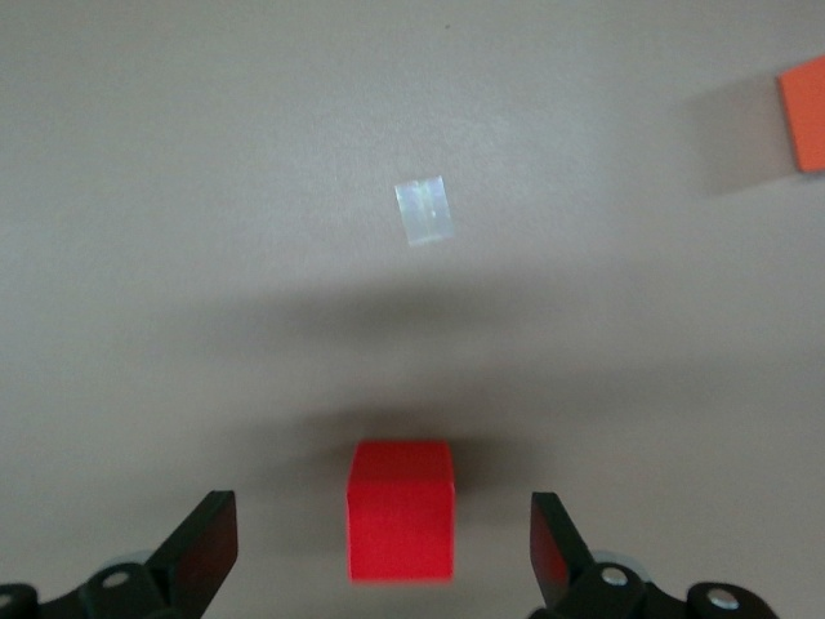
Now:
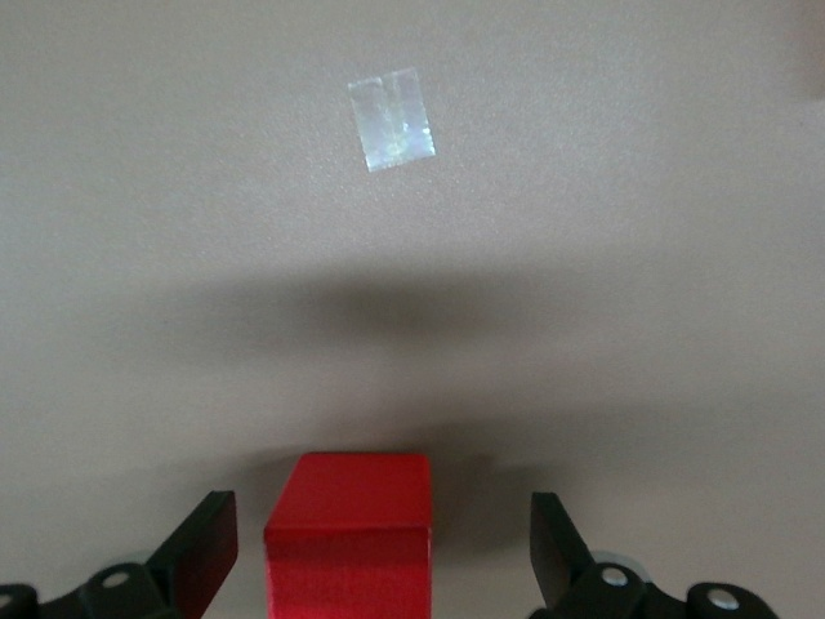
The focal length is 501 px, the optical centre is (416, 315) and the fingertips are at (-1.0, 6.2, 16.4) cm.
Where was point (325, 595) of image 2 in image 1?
[384, 541]
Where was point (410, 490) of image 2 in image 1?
[438, 467]
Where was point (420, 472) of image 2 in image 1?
[444, 455]
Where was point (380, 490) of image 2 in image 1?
[418, 468]
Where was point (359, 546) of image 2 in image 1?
[406, 504]
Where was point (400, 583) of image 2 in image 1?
[433, 529]
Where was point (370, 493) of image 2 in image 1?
[411, 470]
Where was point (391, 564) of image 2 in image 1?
[427, 518]
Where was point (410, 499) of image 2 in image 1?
[439, 470]
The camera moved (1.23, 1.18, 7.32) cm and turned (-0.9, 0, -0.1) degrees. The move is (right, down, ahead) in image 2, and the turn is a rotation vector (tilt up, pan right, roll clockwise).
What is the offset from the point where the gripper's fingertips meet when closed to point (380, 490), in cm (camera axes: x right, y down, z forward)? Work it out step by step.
Match in image 1: (418, 468)
Lens distortion: small
With the camera's turn undone = (418, 468) rotated by (0.9, 0, 0.1) degrees = (418, 459)
Parallax in x = 418 − 380 = 38 px
Pixels from centre = 418 − 416 = 2 px
Depth = (focal length × move right − pixels from centre × move ahead) ÷ parallax = (501 × 1.23 − 2 × 7.32) ÷ 38 = (616.23 − 14.64) ÷ 38 = 601.59 ÷ 38 = 15.8 cm
Right of the camera = (x − centre x) × depth ÷ focal length = (380 − 416) × 15.8 ÷ 501 = -1.1 cm
Down from the camera = (y − centre y) × depth ÷ focal length = (490 − 315) × 15.8 ÷ 501 = 5.5 cm
Offset = (right, down, depth) − fingertips = (-1.1, 5.5, 15.8) − (-1.0, 6.2, 16.4) = (-0.1, -0.7, -0.6) cm
Between the fingers? yes
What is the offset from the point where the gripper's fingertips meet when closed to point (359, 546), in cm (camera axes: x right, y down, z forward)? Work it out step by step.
Match in image 1: (406, 504)
Lens distortion: small
With the camera's turn undone = (406, 504) rotated by (0.9, 0, 0.1) degrees = (406, 495)
Parallax in y = 495 − 546 = -51 px
Pixels from centre = 495 − 315 = 180 px
Depth = (focal length × move down − pixels from centre × move ahead) ÷ parallax = (501 × 1.18 − 180 × 7.32) ÷ (-51) = (591.18 − 1317.6) ÷ (-51) = -726.42 ÷ (-51) = 14.2 cm
Right of the camera = (x − centre x) × depth ÷ focal length = (359 − 416) × 14.2 ÷ 501 = -1.6 cm
Down from the camera = (y − centre y) × depth ÷ focal length = (546 − 315) × 14.2 ÷ 501 = 6.5 cm
Offset = (right, down, depth) − fingertips = (-1.6, 6.5, 14.2) − (-1.0, 6.2, 16.4) = (-0.6, 0.3, -2.2) cm
Between the fingers? yes
